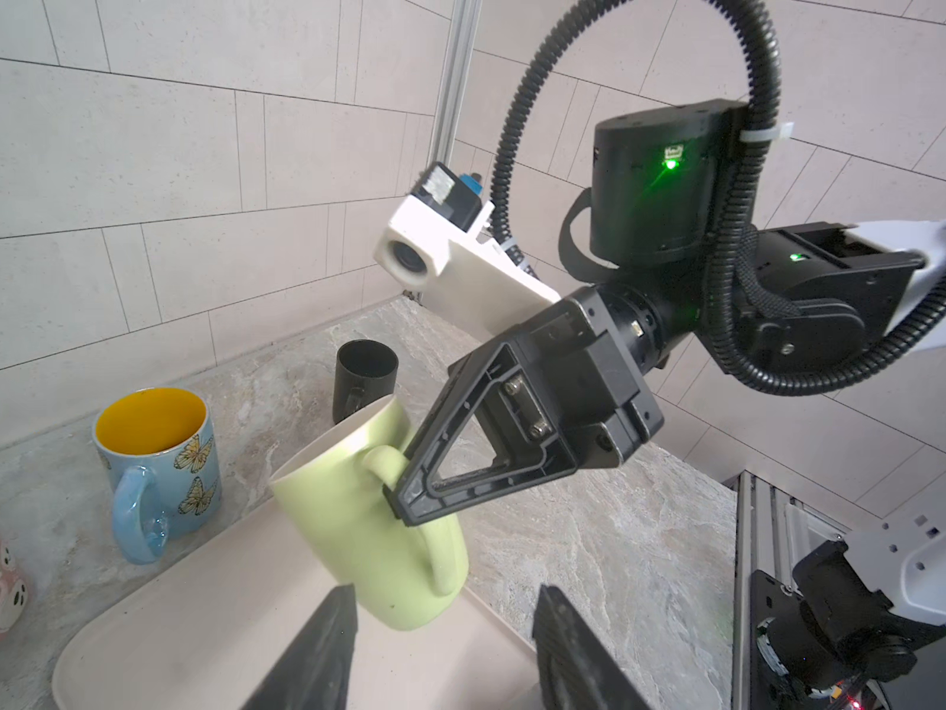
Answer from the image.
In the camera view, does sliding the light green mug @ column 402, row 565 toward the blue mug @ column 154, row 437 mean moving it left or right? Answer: left
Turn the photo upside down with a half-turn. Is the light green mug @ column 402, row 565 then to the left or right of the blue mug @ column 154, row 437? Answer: left
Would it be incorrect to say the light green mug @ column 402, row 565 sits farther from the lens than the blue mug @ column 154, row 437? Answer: yes
